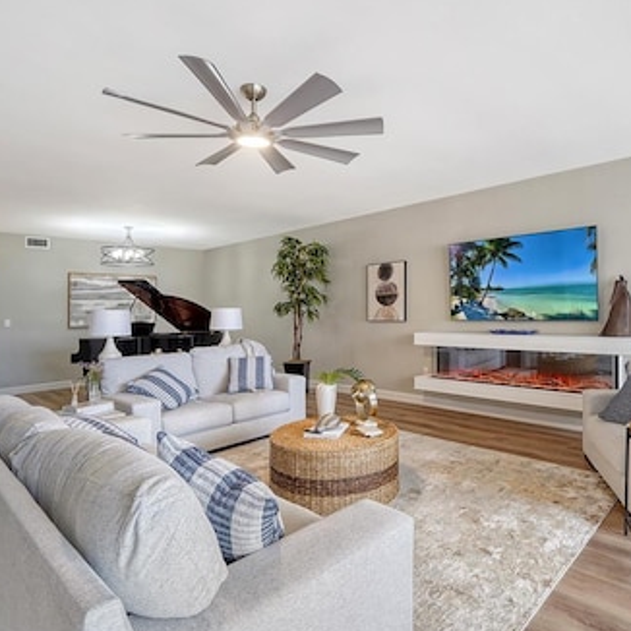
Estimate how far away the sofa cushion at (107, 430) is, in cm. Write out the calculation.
Opposite edges: (64, 417), (139, 441)
Real size ~ 30.3 cm
Size in the image = sqrt((139 - 64)**2 + (441 - 417)**2) = 79 px
Focal length ~ 450 px
Distance from the camera = focal length * real size / size in the image = 450 * 30.3 / 79 = 172.6 cm
